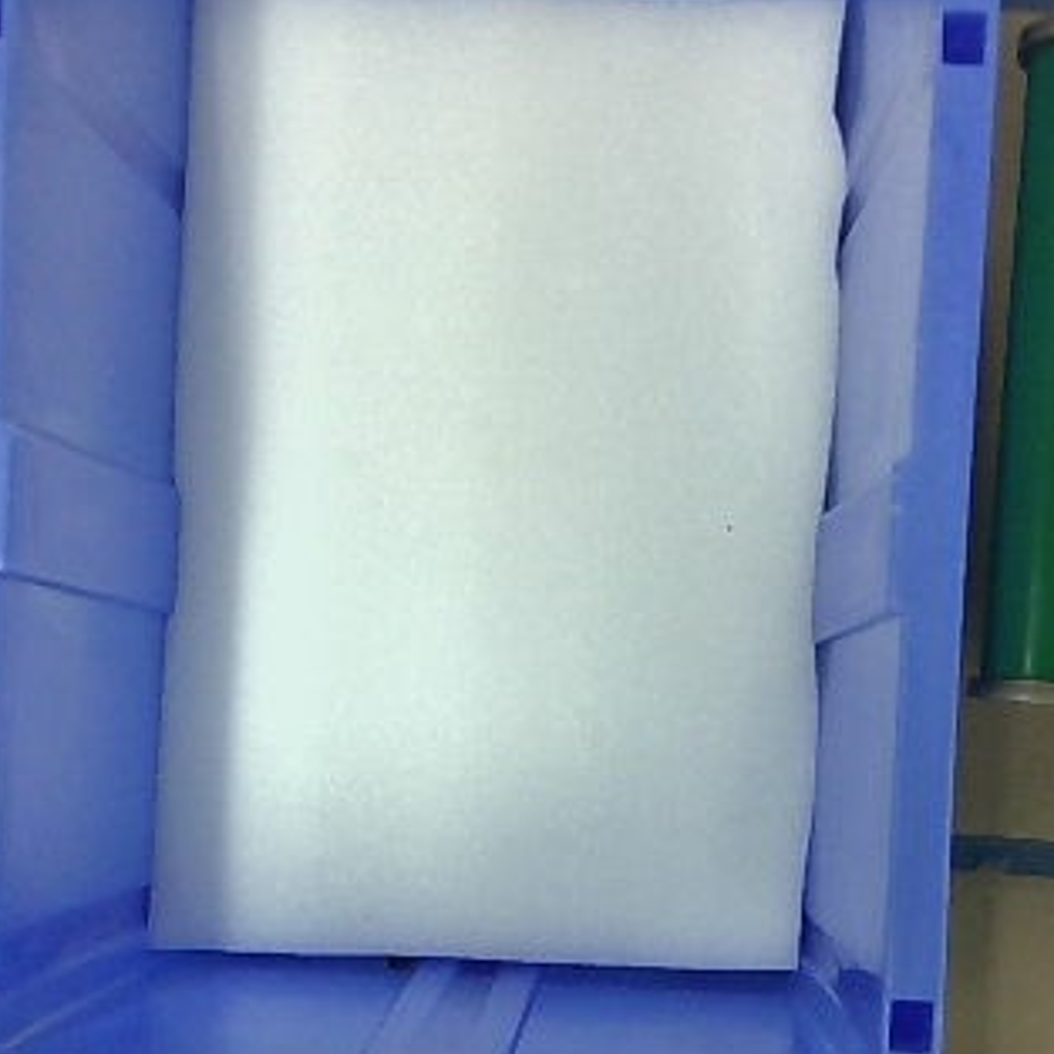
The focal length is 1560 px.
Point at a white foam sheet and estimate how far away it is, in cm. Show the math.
Pixel: (496, 483)
Edge pixels: (180, 454), (823, 485)
Apparent size = sqrt((823 - 180)**2 + (485 - 454)**2) = 644 px
Physical size ~ 16.7 cm
Distance = focal length * physical size / apparent size = 1560 * 16.7 / 644 = 40.5 cm
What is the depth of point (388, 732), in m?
0.407
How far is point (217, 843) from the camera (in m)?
0.408
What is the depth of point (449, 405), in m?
0.404
